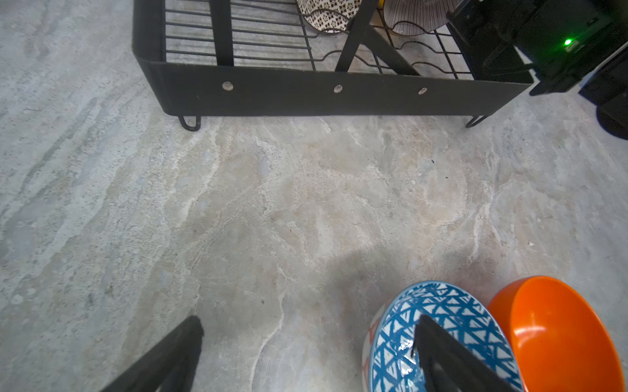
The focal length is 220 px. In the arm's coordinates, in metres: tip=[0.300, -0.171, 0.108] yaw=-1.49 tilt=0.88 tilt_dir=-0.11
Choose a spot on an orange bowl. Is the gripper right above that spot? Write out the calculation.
Orange bowl: at (563, 349)
Where the gripper would land: (280, 313)
Error right in the picture: about 0.259 m
Error up in the picture: about -0.031 m
Picture right, in the arm's axes = (cos(yaw), sin(yaw)) = (cos(-1.49), sin(-1.49)) = (0.081, -0.997)
Picture up, in the arm's axes = (-sin(yaw), cos(yaw)) = (0.997, 0.081)
Move = error right * picture right + error up * picture up = 0.259 * (0.081, -0.997) + (-0.031) * (0.997, 0.081) = (-0.010, -0.261) m
Target = tip + move = (0.300, -0.171) + (-0.010, -0.261) = (0.290, -0.432) m
Length of the move = sqrt((-0.010)^2 + (-0.261)^2) = 0.261 m
Lined up (within 0.02 m)? 0.261 >= 0.02, so no
